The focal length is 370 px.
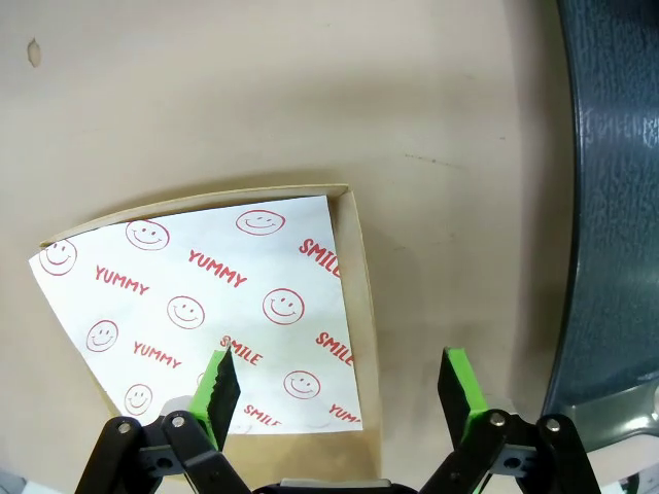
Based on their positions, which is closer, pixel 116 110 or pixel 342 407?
pixel 116 110

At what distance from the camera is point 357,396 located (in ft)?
0.571

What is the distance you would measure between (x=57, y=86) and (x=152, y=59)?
56 mm

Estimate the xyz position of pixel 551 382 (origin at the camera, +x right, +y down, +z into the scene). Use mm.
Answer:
(112, 65, 159)

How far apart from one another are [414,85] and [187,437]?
0.134 metres

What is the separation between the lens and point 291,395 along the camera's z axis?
0.576 ft

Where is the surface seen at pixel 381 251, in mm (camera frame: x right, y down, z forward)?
(20, -1, 148)

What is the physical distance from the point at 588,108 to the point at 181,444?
0.179 meters

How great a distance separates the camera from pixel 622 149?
0.120 metres

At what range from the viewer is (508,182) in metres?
0.135

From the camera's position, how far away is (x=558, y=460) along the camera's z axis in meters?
0.067

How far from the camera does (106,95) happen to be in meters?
0.130

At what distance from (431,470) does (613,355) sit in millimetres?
125

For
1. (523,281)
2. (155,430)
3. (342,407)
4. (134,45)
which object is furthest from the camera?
(342,407)

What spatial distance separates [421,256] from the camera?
148mm

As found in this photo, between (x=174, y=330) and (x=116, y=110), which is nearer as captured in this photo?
(x=116, y=110)

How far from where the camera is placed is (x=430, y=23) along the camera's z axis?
0.382ft

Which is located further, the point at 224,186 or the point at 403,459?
the point at 403,459

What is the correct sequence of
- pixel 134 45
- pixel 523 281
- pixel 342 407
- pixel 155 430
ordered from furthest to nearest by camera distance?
pixel 342 407, pixel 523 281, pixel 134 45, pixel 155 430

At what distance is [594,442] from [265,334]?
192 millimetres

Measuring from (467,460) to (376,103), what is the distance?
0.118 metres

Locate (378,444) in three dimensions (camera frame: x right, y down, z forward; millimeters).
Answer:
(24, 98, 175)

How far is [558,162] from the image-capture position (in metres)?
0.131
